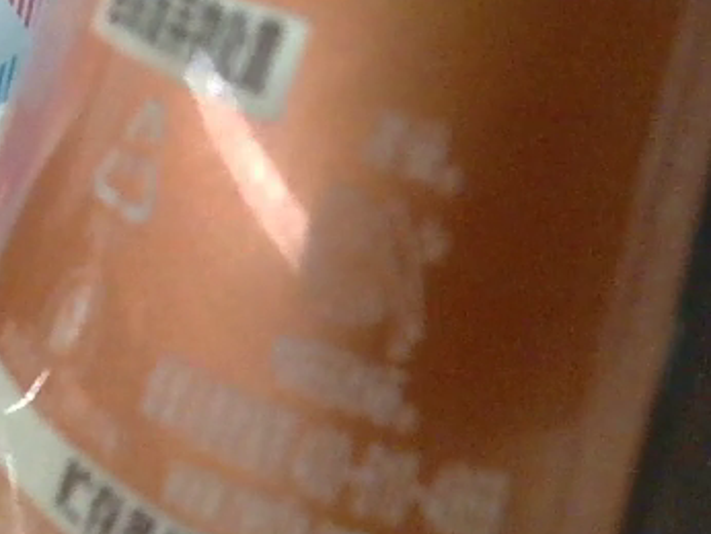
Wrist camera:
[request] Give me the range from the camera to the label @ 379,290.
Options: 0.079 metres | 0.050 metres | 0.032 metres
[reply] 0.050 metres
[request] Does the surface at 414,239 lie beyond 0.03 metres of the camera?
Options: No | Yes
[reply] Yes
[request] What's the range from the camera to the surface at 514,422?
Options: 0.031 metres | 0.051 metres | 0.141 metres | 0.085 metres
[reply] 0.051 metres
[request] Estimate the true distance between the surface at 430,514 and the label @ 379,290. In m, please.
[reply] 0.014 metres.
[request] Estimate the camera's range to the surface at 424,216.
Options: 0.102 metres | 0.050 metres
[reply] 0.050 metres
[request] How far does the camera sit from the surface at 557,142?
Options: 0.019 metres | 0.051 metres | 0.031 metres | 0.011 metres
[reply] 0.051 metres
